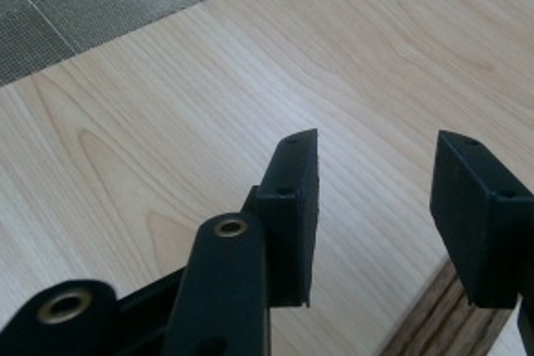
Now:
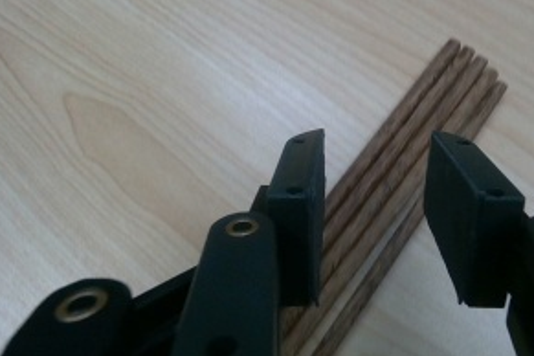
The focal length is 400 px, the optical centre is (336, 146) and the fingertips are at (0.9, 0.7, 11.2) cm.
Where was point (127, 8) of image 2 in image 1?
[208, 123]
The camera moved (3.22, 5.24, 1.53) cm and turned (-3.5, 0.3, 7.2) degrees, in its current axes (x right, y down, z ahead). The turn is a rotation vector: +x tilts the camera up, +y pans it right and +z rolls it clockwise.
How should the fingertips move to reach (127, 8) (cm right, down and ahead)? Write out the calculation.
In image 1: (208, 123)
Lens distortion: small
Without the rotation = (208, 123) rotated by (3.5, -0.3, -7.2) degrees = (202, 115)
Parallax in y = 115 - 8 = 107 px
Pixels from centre = 115 - 146 = -31 px
Depth = (focal length × move down - pixels from centre × move ahead) / parallax = (400 × 5.24 - (-31) × 1.53) / 107 = (2096 - (-47.43)) / 107 = 2143.43 / 107 = 20.0 cm
Right of the camera = (x - centre x) × depth / focal length = (127 - 336) × 20.0 / 400 = -10.4 cm
Down from the camera = (y - centre y) × depth / focal length = (8 - 146) × 20.0 / 400 = -6.9 cm
Offset = (right, down, depth) - fingertips = (-10.4, -6.9, 20.0) - (0.9, 0.7, 11.2) = (-11.3, -7.6, 8.8) cm
Would closing now pinch that exact spot? no
